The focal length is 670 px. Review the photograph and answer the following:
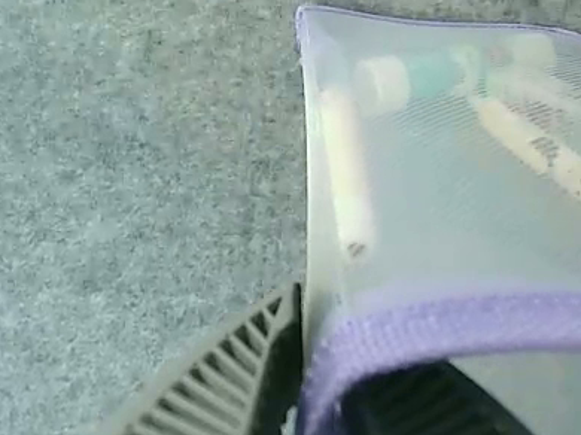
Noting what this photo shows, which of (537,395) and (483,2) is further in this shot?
(483,2)

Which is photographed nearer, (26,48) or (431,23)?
(431,23)

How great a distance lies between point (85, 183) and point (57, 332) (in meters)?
0.064

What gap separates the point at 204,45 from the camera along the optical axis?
0.293 m

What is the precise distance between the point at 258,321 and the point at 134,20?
0.213 m

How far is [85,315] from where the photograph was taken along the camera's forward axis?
29.5 centimetres

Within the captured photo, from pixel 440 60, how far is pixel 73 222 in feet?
0.550

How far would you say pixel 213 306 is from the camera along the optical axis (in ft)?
0.946

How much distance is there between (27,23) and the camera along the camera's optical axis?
304mm

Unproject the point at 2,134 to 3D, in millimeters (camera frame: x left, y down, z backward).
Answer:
(123, -36, -303)

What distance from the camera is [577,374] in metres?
0.250

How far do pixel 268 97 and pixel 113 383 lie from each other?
136 mm

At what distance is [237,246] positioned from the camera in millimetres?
288

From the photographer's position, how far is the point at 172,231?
0.292m

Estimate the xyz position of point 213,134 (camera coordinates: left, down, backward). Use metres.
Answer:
(0.033, -0.035, -0.291)

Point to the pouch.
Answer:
(508,182)

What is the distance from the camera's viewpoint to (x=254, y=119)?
0.949 ft

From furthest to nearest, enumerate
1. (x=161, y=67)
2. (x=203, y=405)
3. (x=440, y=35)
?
(x=161, y=67) > (x=440, y=35) > (x=203, y=405)
